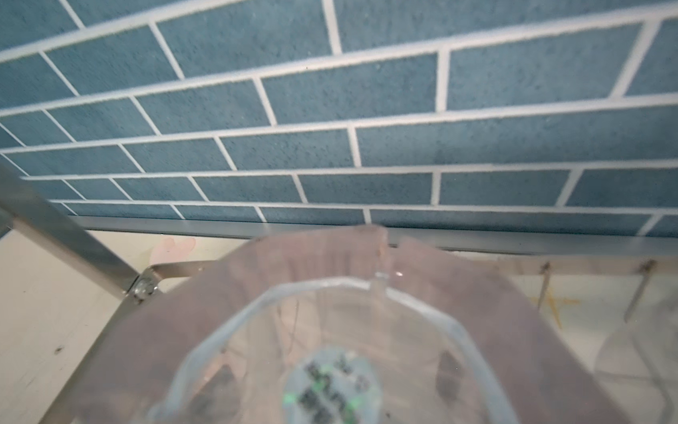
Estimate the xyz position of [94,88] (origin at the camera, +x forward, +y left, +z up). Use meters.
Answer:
(0.241, 0.214, 0.100)

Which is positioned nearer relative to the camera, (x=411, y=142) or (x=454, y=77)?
(x=454, y=77)

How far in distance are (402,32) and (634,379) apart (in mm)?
216

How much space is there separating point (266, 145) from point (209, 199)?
0.12 meters

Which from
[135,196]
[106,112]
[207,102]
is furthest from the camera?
[135,196]

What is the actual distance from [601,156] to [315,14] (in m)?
0.20

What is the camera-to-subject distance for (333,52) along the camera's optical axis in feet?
0.57

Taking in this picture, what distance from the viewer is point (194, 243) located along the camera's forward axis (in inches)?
11.24

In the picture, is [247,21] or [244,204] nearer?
[247,21]

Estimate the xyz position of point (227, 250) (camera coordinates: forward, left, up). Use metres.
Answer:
(0.268, 0.111, -0.037)

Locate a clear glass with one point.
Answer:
(331, 369)

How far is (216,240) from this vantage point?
0.924ft

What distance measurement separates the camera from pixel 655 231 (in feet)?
0.67

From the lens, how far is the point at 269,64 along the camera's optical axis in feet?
0.62

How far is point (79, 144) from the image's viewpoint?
299 millimetres

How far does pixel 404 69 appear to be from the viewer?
0.17 m

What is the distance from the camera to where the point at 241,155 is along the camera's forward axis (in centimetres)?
25.4

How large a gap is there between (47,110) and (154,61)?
16.6 centimetres
